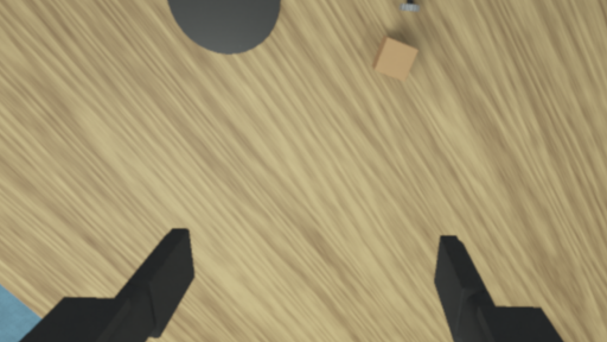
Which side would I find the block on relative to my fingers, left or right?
Right.

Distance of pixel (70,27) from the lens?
Roughly 37.3 centimeters.

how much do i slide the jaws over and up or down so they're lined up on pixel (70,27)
24.7 centimeters left, then 8.4 centimeters up.

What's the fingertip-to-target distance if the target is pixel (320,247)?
Roughly 30.7 centimeters.

